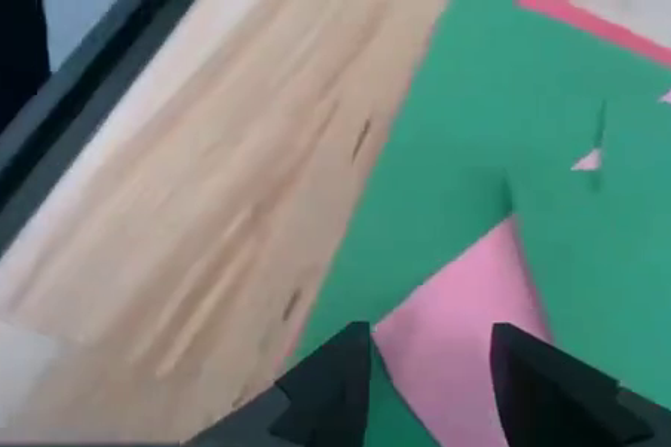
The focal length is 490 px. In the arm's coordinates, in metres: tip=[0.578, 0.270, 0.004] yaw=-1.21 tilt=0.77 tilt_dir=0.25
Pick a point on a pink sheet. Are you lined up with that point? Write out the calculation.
Pink sheet: pixel (460, 370)
Spot straight below the gripper: (431, 358)
Gap right in the picture ≈ 0.007 m
Gap up in the picture ≈ -0.002 m
Picture right, in the arm's axes = (cos(yaw), sin(yaw)) = (cos(-1.21), sin(-1.21)) = (0.353, -0.936)
Picture up, in the arm's axes = (-sin(yaw), cos(yaw)) = (0.936, 0.353)
Move = gap right · picture right + gap up · picture up = 0.007 · (0.353, -0.936) + (-0.002) · (0.936, 0.353) = (0.001, -0.007) m
Target = tip + move = (0.578, 0.270) + (0.001, -0.007) = (0.579, 0.263) m
Distance to move = √(0.001² + (-0.007)²) = 0.007 m
Lined up (within 0.02 m)? 0.007 < 0.02, so yes
